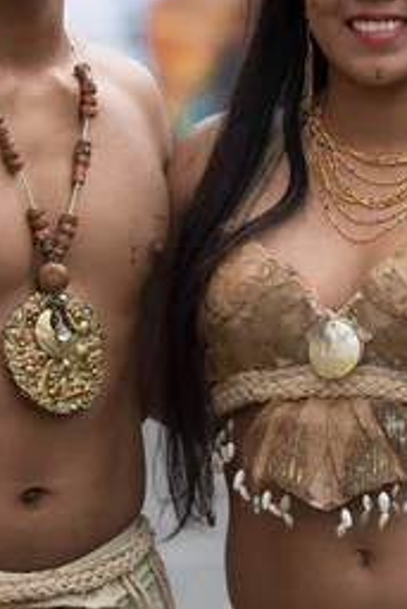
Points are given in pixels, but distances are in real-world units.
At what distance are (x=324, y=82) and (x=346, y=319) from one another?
0.45 metres

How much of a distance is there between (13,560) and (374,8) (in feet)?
2.60

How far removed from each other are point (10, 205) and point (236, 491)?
45 centimetres

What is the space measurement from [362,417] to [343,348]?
96 millimetres

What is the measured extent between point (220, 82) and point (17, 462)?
855cm

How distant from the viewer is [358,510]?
16.5 feet

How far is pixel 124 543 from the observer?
526 cm

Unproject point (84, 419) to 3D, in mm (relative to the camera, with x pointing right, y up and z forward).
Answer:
(-144, -140, 5139)

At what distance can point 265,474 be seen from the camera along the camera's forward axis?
506cm

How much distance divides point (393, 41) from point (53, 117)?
44cm

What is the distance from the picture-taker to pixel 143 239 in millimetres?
5237

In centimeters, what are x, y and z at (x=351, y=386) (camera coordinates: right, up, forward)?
(17, -10, 502)

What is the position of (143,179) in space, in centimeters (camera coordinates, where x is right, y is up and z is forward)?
(-7, 16, 529)

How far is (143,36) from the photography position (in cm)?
1368

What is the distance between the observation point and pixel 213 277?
5.13 m

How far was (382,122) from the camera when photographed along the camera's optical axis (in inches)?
205

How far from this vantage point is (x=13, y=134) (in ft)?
16.8

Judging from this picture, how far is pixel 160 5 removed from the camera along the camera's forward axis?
45.7 feet
